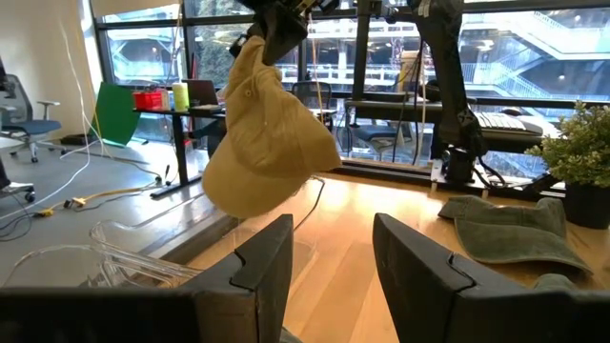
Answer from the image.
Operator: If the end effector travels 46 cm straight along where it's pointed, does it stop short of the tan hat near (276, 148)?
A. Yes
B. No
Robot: B
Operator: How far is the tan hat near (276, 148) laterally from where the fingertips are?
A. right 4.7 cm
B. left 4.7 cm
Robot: B
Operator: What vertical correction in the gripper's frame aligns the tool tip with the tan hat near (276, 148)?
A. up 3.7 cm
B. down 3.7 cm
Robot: B
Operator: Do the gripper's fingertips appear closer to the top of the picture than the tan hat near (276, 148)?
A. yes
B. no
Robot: B
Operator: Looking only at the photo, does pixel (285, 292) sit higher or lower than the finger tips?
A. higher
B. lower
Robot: B
